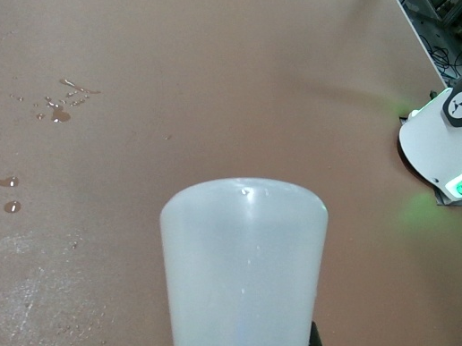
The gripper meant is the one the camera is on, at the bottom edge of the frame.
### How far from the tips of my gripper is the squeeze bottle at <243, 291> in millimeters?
60

